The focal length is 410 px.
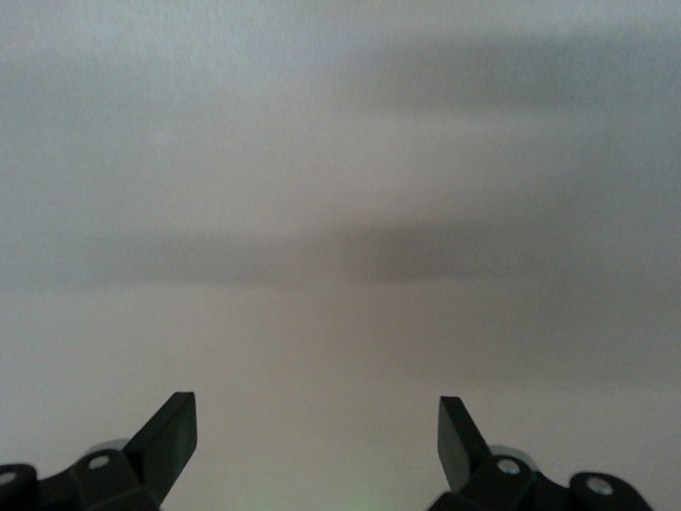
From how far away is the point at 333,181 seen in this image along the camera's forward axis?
25.0cm

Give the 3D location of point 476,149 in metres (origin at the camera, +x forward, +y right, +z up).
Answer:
(0.239, 0.077, 0.064)

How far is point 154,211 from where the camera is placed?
265 mm

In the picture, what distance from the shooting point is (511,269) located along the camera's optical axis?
0.902ft

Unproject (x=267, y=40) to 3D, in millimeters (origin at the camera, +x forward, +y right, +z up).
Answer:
(216, -40, 115)

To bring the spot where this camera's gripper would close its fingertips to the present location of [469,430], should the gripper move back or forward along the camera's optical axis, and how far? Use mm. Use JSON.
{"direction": "back", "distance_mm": 40}

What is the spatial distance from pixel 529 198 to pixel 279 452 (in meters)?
0.298

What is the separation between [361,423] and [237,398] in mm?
106

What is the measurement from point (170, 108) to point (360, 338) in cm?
19.6

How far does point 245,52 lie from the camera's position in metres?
0.219

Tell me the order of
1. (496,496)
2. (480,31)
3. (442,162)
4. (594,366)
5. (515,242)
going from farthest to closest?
1. (594,366)
2. (515,242)
3. (442,162)
4. (480,31)
5. (496,496)

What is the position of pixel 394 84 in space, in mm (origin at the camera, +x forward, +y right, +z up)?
(224, 27, 95)

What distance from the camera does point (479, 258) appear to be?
0.892 ft

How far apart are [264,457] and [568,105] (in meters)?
0.362

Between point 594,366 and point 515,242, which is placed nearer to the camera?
point 515,242

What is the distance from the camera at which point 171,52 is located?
22.1 centimetres

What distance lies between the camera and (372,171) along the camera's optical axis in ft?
0.810

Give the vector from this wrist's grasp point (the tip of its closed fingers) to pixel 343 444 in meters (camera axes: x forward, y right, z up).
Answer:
(0.198, 0.010, -0.100)

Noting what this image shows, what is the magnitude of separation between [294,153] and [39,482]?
0.622 ft

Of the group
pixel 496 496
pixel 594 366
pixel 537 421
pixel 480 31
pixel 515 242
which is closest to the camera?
pixel 496 496

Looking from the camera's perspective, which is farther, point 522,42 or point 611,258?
point 611,258

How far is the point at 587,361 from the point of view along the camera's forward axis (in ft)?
1.012

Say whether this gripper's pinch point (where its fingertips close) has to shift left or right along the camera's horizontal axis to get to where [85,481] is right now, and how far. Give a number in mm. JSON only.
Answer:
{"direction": "left", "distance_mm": 52}

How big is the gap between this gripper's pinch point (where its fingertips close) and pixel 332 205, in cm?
13.4

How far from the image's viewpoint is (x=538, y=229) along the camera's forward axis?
26.1cm

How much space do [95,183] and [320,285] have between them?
0.158 metres

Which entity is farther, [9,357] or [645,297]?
[9,357]
